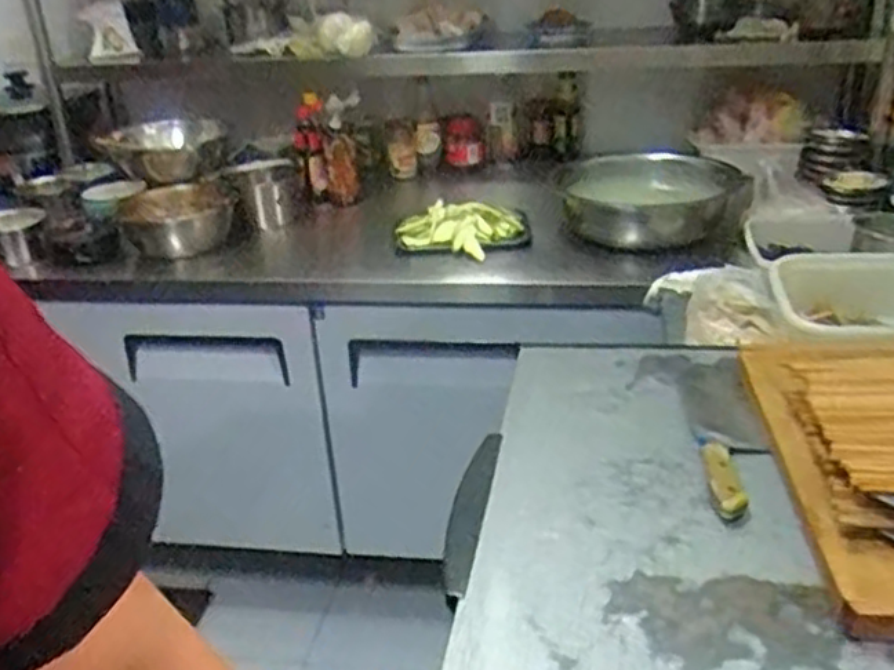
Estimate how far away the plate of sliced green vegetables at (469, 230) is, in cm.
170.6
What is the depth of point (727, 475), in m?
0.859
